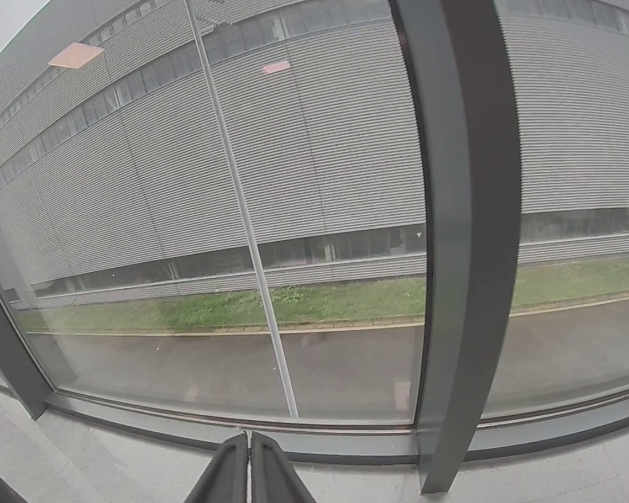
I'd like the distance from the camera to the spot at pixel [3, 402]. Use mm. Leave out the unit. 756
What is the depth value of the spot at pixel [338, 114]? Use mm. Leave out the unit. 449
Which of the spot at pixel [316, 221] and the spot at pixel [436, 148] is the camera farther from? spot at pixel [316, 221]
